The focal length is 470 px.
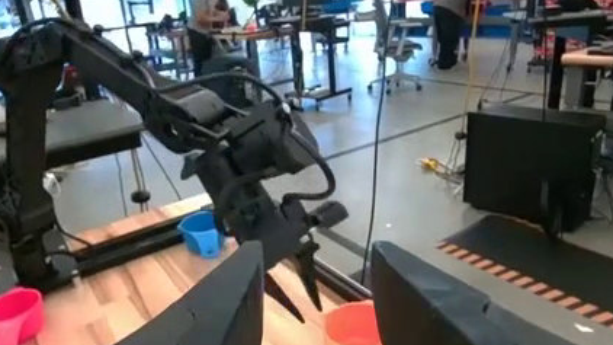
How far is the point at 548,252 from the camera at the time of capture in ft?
7.42

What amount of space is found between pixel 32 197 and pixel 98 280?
0.18 metres

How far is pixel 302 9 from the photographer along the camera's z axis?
182.22 inches

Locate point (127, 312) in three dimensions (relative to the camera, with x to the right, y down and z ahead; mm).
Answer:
(-266, 206, 679)

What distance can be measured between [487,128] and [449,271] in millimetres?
810

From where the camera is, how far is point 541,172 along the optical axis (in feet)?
7.81

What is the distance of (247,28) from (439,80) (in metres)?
2.32

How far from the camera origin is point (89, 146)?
1.08 metres

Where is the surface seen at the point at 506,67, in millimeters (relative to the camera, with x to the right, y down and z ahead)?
(2180, -1146, 5304)

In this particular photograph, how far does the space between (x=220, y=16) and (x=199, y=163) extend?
15.844 ft

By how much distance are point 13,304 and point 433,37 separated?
550.7cm

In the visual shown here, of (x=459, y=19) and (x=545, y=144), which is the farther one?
(x=459, y=19)

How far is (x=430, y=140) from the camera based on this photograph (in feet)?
12.81

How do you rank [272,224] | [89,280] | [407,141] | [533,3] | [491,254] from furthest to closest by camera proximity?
[407,141], [533,3], [491,254], [89,280], [272,224]

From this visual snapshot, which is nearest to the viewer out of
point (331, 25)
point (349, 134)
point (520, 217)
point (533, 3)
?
point (520, 217)

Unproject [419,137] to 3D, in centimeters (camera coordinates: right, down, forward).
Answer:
(93.3, -29.1, 400.9)

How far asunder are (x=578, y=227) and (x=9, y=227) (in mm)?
2540

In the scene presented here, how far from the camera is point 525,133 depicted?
2381mm

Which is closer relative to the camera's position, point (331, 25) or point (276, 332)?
point (276, 332)

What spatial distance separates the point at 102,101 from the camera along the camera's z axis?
1471mm

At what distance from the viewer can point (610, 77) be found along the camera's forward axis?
2.68 meters

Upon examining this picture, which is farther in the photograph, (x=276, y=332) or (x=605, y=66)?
(x=605, y=66)

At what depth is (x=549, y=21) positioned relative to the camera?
2.90 m
